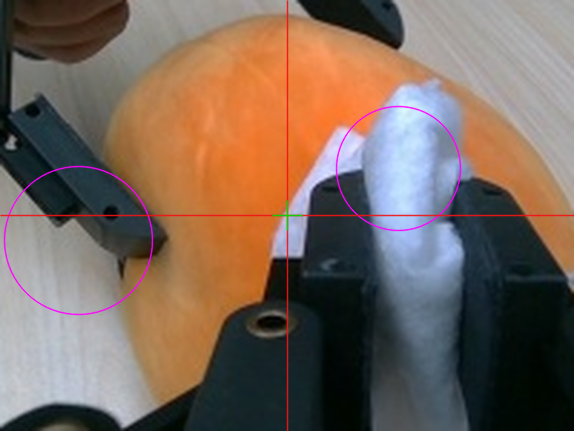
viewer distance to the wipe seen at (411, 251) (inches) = 3.3
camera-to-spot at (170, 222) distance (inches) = 5.6
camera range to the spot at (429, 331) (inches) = 3.3
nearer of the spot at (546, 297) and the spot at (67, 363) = spot at (546, 297)
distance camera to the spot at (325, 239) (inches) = 3.1
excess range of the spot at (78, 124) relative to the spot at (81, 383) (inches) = 2.8
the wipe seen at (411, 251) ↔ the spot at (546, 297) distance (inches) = 0.8
